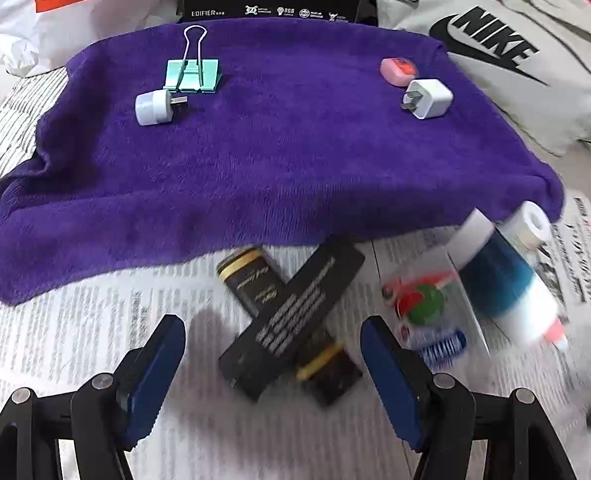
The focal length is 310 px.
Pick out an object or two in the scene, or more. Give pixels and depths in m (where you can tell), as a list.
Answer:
- grey Nike bag [501,46]
- pale plug adapter [151,106]: 0.162 m
- white charger [429,98]: 0.199 m
- pink eraser [399,71]: 0.226 m
- purple towel [268,155]: 0.174 m
- teal binder clip [194,73]: 0.193 m

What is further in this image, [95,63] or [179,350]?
[95,63]

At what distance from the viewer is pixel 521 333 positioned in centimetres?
12.0

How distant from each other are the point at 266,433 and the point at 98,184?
16.0 centimetres

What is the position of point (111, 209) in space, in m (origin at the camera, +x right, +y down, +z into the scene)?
(-0.075, -0.013, 0.109)

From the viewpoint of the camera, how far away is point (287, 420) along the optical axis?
110mm

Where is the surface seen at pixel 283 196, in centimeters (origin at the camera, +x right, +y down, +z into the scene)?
(-0.5, -1.8, 12.3)

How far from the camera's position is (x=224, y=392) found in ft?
0.370

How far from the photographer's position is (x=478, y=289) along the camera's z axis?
0.434 feet

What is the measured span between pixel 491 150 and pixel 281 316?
209mm

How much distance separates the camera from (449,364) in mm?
102

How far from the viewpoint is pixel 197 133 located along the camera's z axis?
17.7 cm

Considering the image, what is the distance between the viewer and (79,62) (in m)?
0.175

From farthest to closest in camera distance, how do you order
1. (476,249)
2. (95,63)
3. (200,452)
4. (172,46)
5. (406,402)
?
(172,46) → (95,63) → (476,249) → (200,452) → (406,402)

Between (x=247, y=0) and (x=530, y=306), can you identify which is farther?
(x=247, y=0)

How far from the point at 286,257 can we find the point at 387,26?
336 mm

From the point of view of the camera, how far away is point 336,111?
204 mm

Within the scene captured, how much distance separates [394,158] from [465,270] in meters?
0.089
